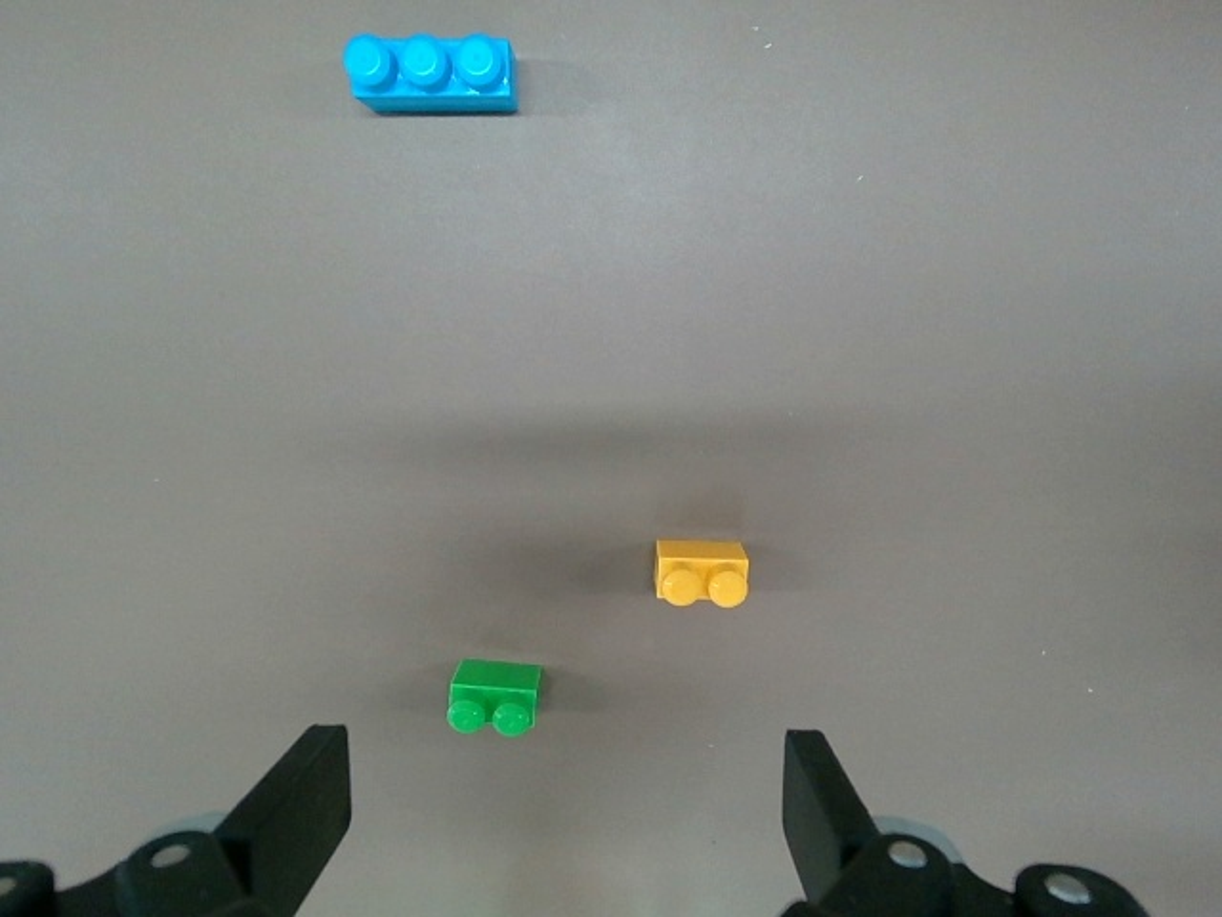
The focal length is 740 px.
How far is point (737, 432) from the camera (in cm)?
52.5
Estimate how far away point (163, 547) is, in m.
0.55
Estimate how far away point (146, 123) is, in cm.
47.3
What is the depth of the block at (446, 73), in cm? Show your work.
Actual span ≈ 9.6 cm
Endpoints: (348, 73), (514, 73)
Apparent span = 514 − 348 = 166 px
Depth = focal length × actual span / apparent span = 740 × 9.6 / 166 = 42.8 cm
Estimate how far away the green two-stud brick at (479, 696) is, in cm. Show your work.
Actual span ≈ 6.3 cm
Endpoints: (449, 694), (536, 701)
Apparent span = √((536 − 449)² + (701 − 694)²) = 87 px
Depth = focal length × actual span / apparent span = 740 × 6.3 / 87 = 53.6 cm
